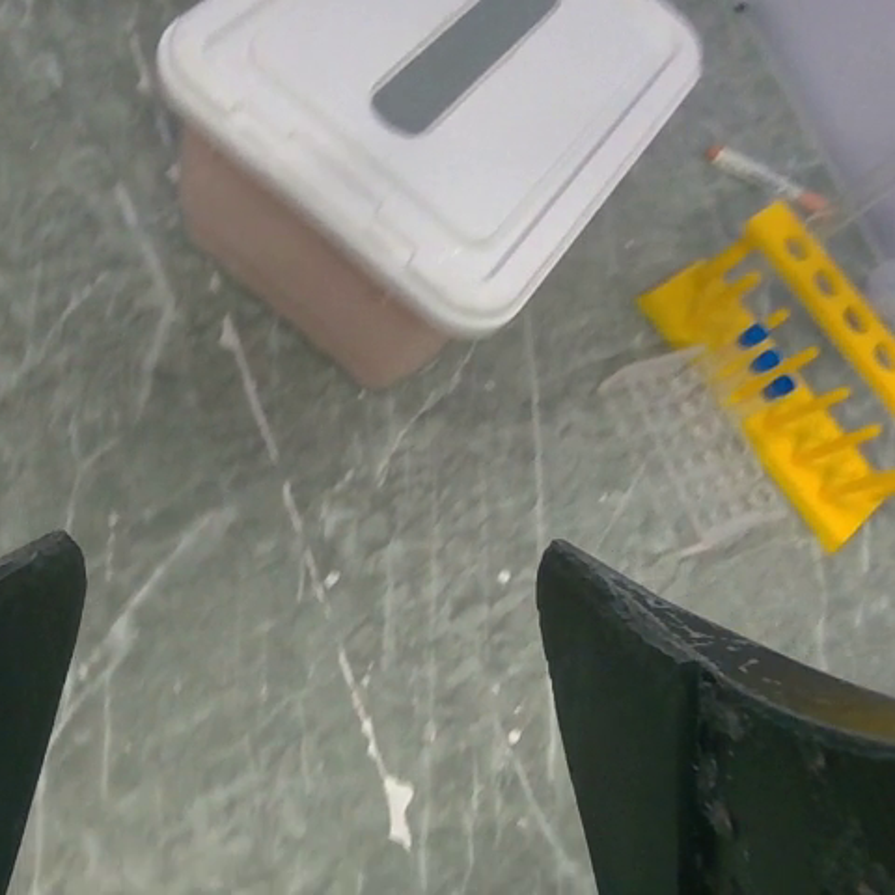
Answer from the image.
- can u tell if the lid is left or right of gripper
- right
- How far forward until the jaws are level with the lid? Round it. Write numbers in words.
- thirty-one centimetres
